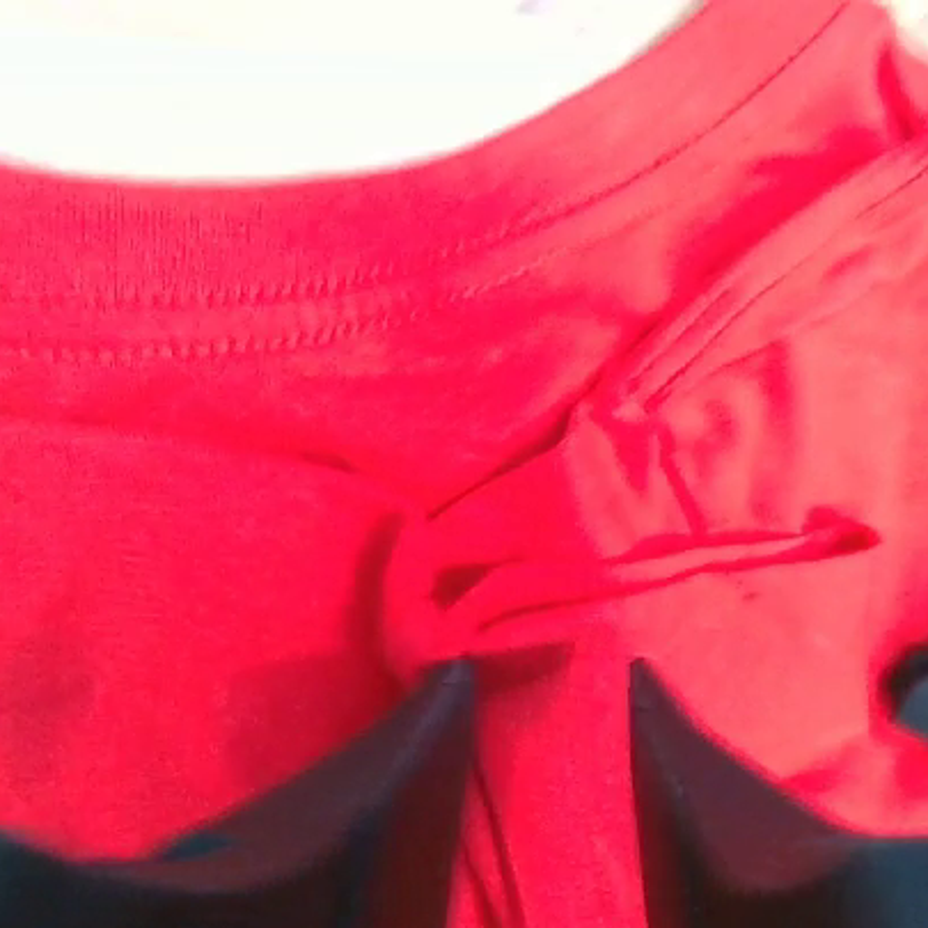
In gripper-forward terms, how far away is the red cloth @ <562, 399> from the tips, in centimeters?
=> 3.8 centimeters
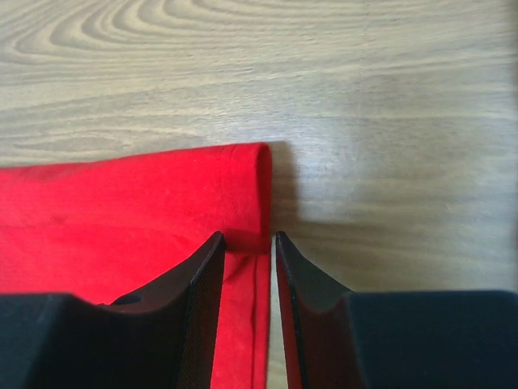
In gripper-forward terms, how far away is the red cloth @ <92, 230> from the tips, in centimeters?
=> 4.2 centimeters
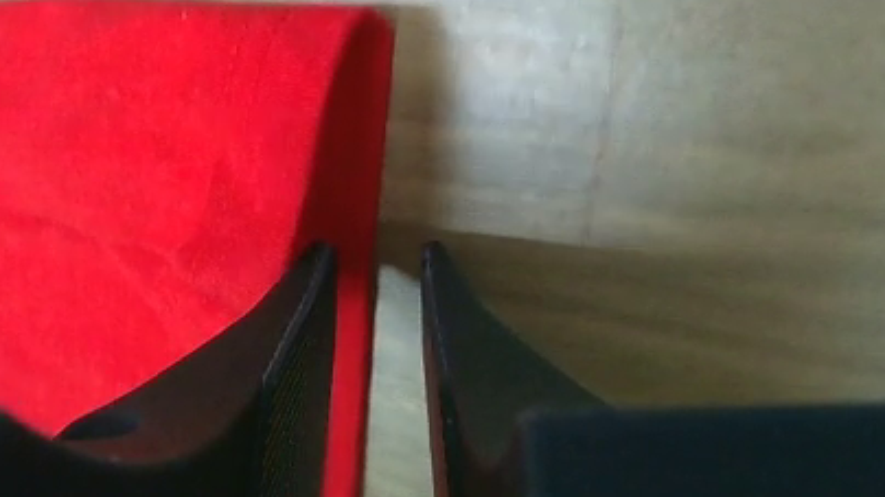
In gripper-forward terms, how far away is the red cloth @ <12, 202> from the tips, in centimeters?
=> 4.1 centimeters
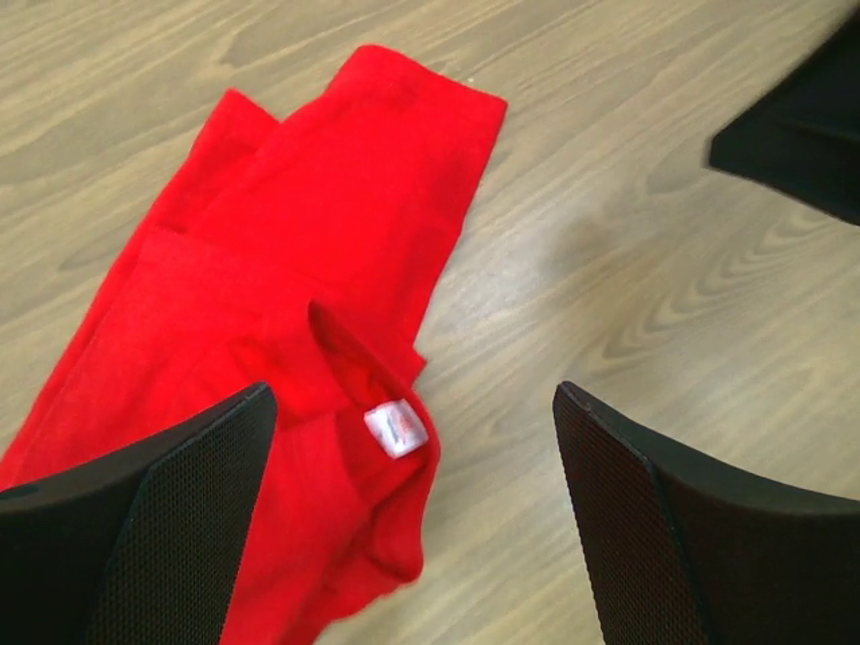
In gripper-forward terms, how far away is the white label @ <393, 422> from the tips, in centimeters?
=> 5.4 centimeters
